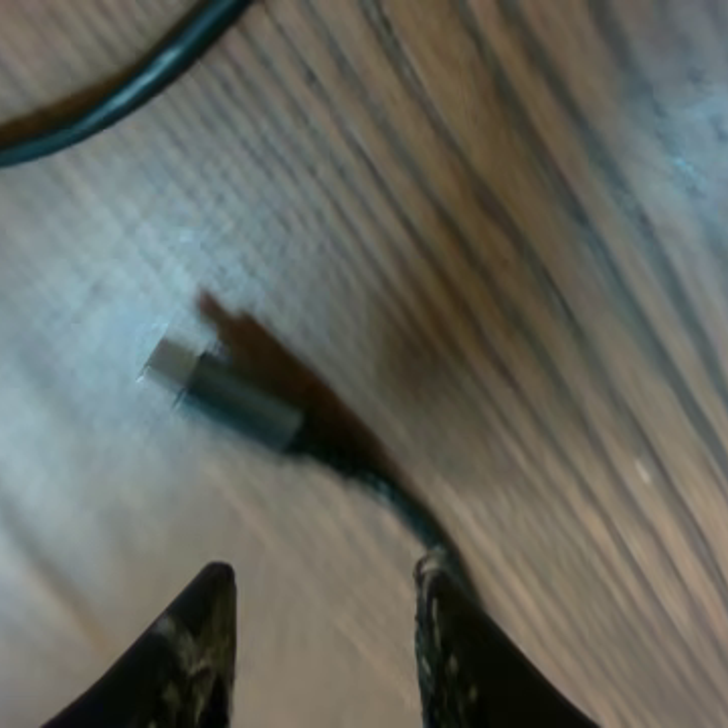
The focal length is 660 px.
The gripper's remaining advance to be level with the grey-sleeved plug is 3.5 cm.
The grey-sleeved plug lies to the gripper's left.
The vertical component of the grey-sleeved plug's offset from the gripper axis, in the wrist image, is 1.5 cm up.
